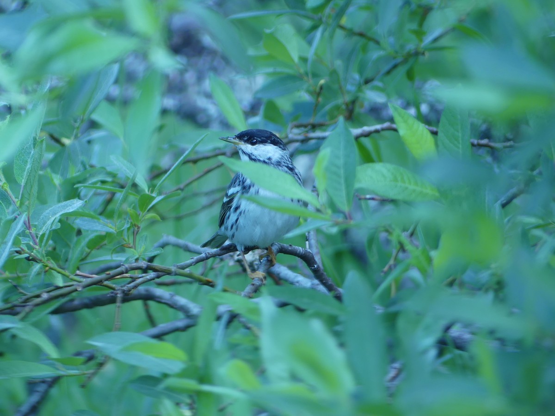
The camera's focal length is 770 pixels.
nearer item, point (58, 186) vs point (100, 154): point (58, 186)
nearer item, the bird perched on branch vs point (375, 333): point (375, 333)
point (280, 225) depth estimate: 362 mm
